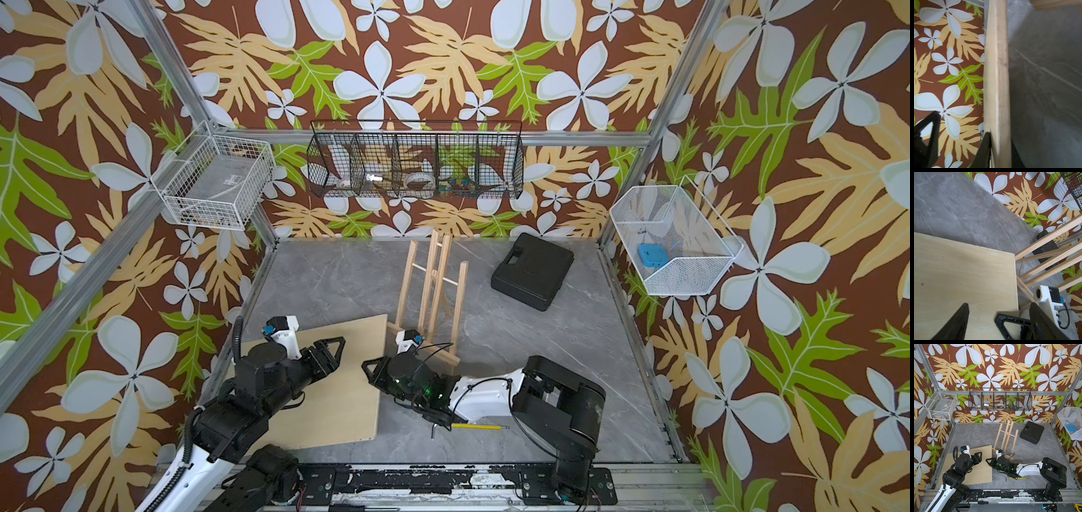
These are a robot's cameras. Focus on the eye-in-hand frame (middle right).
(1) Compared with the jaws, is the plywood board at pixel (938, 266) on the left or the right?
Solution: Left
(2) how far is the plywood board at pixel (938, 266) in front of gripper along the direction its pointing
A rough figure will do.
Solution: 8 cm
